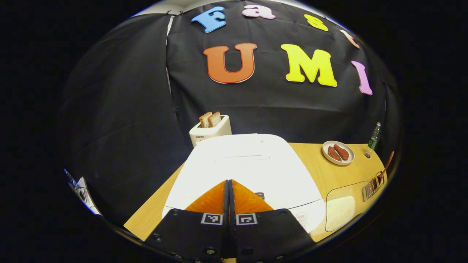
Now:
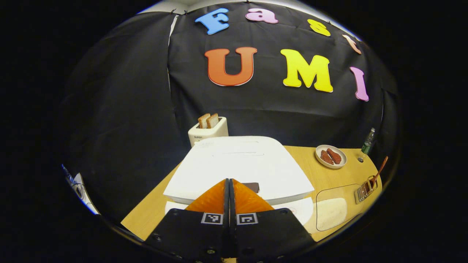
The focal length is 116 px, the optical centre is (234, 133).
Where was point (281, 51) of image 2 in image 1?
[282, 46]
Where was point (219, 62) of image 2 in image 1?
[218, 60]
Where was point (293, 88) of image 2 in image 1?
[297, 84]
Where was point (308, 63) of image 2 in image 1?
[310, 58]
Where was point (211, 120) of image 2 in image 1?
[213, 119]
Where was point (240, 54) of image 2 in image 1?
[239, 50]
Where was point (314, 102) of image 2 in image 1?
[318, 97]
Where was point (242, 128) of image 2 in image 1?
[246, 125]
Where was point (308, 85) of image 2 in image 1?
[311, 80]
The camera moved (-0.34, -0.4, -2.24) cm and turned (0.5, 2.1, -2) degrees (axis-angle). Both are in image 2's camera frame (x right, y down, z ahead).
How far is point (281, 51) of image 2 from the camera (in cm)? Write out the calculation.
In image 1: (282, 46)
Lens distortion: too large to triangulate
Estimated depth ≈ 48.5 cm
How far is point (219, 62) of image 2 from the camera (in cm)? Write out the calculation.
In image 1: (218, 60)
Lens distortion: too large to triangulate
Estimated depth ≈ 57.6 cm
